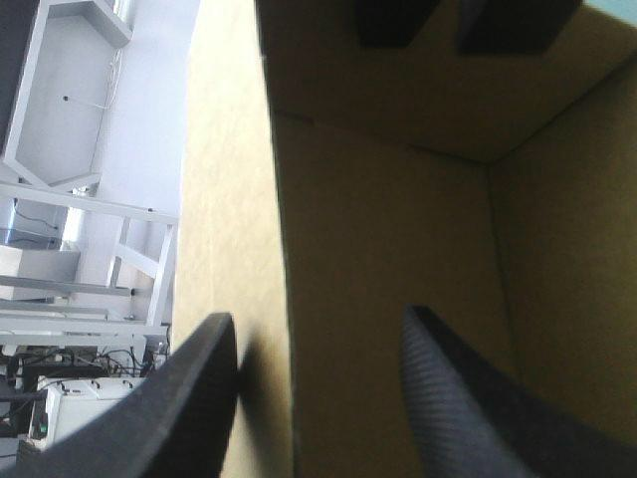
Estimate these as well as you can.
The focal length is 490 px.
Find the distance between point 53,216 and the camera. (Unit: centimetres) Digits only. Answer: 409.0
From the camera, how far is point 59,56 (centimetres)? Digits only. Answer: 385.1
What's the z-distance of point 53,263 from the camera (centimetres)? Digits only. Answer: 367.5
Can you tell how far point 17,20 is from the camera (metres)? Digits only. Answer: 3.650
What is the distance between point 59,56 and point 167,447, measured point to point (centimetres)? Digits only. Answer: 444.0
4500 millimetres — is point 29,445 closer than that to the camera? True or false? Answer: true
